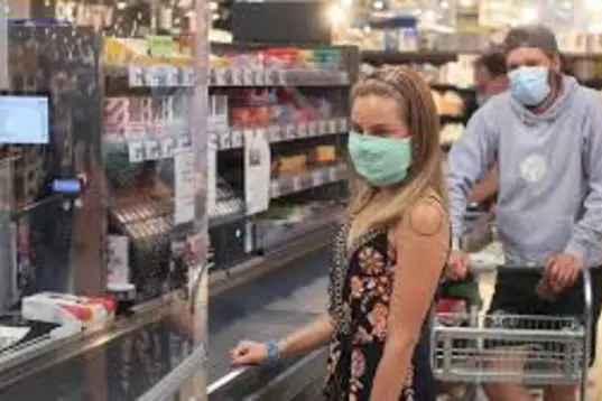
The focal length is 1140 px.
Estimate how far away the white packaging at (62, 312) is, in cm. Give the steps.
Edge pixels: (21, 305), (114, 314)
Real span ≈ 26.0 cm
Span in the image = √((114 - 21)² + (314 - 305)²) = 93 px
Distance from the camera = focal length × real span / span in the image = 1140 × 26.0 / 93 = 318.7 cm
